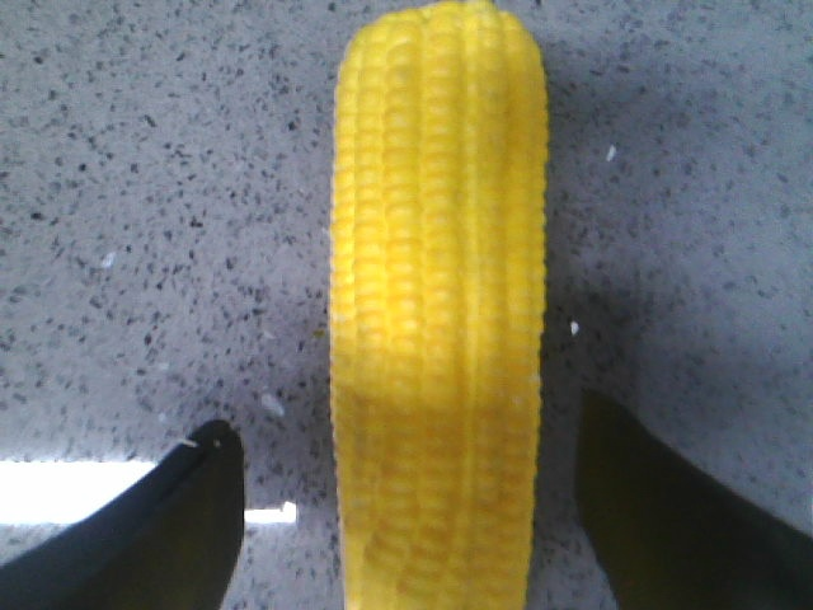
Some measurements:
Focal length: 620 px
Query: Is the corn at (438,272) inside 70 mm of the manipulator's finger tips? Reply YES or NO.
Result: YES.
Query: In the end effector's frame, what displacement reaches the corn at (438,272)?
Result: 4 mm right, 29 mm up, 25 mm forward.
